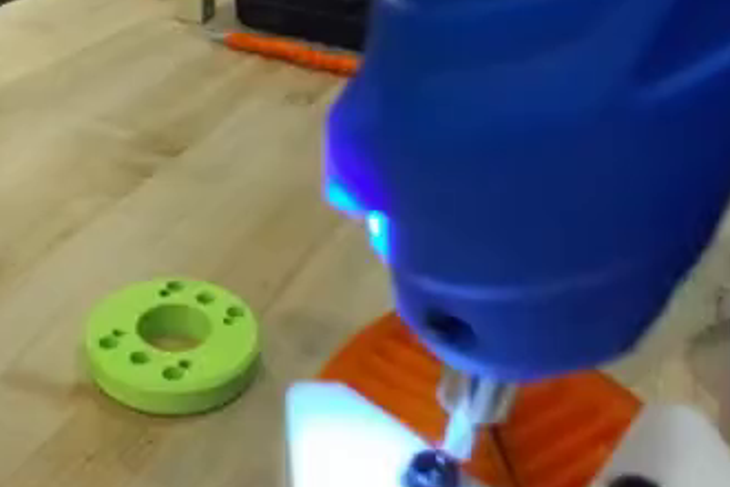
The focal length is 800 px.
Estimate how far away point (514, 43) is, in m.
0.09
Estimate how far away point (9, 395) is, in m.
0.39
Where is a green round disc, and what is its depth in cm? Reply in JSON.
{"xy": [173, 328], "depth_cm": 42.6}
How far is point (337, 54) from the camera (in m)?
0.80
